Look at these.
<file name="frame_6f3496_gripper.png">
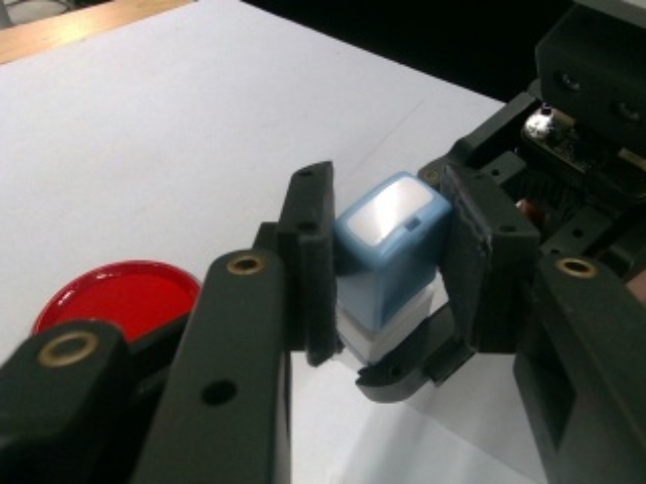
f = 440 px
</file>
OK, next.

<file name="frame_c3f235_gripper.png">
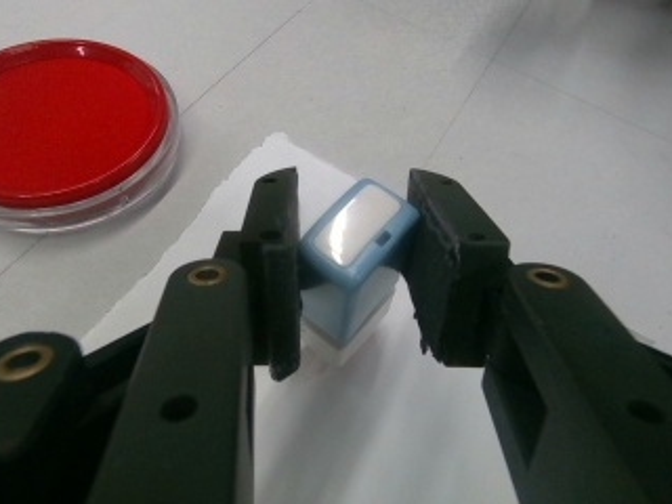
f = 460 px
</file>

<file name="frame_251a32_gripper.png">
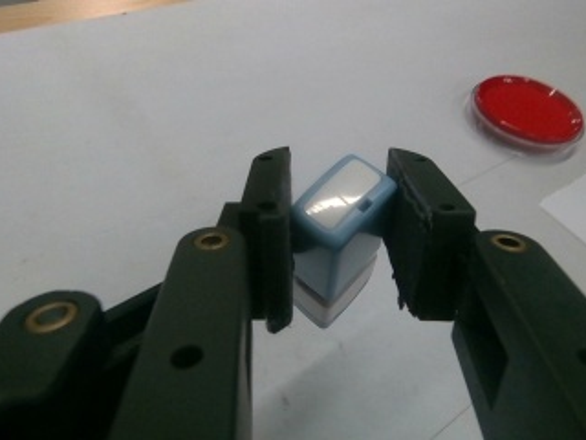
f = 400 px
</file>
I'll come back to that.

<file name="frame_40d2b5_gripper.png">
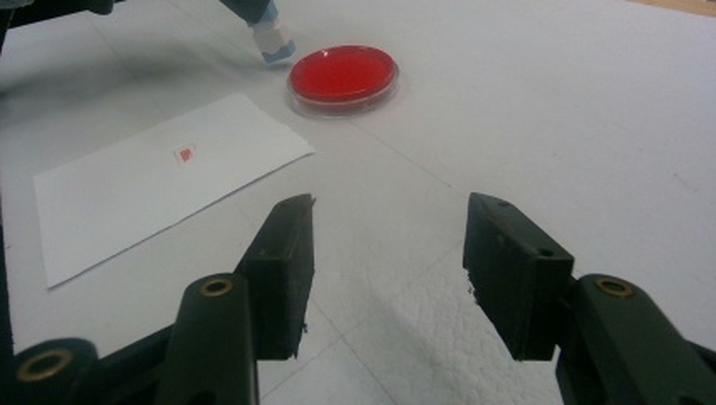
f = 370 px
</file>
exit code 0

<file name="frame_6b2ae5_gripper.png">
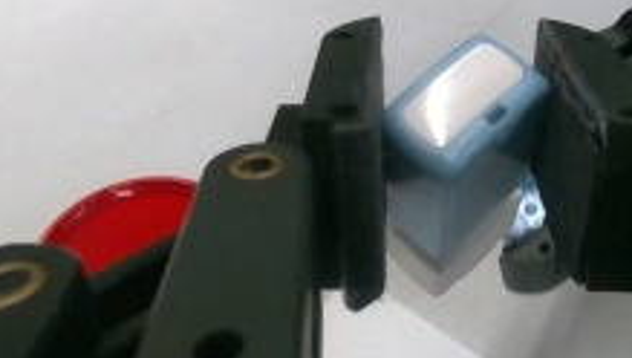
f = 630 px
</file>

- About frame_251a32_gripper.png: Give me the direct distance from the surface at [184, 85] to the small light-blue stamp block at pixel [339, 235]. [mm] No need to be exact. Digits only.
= 234
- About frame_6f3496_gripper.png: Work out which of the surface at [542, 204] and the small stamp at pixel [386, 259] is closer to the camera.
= small stamp at pixel [386, 259]
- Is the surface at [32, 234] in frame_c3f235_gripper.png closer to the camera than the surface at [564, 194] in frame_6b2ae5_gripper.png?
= No
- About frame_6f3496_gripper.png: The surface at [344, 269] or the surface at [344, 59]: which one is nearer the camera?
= surface at [344, 269]
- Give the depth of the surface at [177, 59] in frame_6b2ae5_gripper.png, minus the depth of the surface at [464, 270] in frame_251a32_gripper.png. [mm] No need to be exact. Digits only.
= 255
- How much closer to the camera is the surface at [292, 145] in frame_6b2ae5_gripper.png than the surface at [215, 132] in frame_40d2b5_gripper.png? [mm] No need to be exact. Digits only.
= 161
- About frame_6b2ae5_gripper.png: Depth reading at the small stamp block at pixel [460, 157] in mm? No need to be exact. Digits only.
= 90
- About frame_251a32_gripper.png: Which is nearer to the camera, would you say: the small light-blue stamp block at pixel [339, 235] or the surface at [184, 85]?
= small light-blue stamp block at pixel [339, 235]
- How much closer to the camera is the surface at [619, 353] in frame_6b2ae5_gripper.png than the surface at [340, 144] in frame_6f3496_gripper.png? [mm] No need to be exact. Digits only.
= 126
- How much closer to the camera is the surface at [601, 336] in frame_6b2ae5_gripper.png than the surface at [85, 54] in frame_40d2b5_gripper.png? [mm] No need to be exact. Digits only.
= 124
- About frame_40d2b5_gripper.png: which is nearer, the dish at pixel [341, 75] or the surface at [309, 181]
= surface at [309, 181]
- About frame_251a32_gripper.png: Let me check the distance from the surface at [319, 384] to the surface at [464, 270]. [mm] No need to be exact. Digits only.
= 102
